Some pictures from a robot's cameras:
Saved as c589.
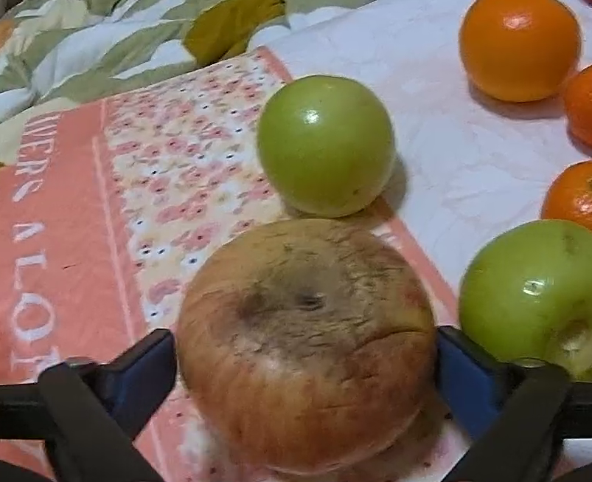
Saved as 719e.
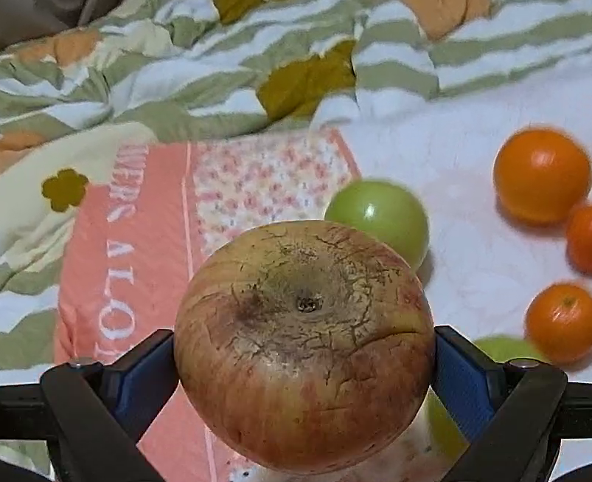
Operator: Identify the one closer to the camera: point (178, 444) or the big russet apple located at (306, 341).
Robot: The big russet apple located at (306, 341).
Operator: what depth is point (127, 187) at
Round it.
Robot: 0.39 metres.
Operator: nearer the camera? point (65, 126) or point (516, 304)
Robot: Point (516, 304).
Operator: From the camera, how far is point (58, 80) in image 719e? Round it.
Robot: 0.92 metres.
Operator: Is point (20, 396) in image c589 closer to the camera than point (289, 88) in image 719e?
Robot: Yes.
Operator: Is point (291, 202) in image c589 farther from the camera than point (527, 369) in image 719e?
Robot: Yes.
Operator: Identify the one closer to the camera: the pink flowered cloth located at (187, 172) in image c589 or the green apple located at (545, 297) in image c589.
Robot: The green apple.
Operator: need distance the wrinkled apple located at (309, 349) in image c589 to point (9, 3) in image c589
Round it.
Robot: 1.33 metres.
